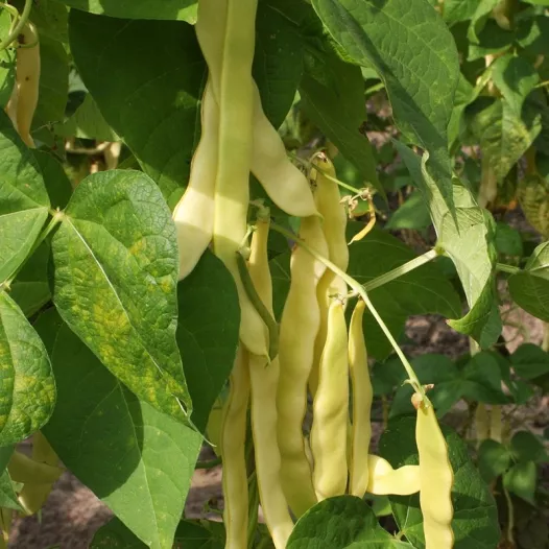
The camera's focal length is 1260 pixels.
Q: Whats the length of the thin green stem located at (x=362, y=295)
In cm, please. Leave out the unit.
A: 10.8
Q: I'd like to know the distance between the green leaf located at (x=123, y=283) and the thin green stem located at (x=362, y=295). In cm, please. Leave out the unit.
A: 12.5
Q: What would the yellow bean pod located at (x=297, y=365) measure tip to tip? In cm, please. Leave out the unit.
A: 14.1
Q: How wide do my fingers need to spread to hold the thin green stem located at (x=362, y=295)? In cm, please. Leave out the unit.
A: 0.3
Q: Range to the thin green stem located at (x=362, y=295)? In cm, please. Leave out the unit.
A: 58.0
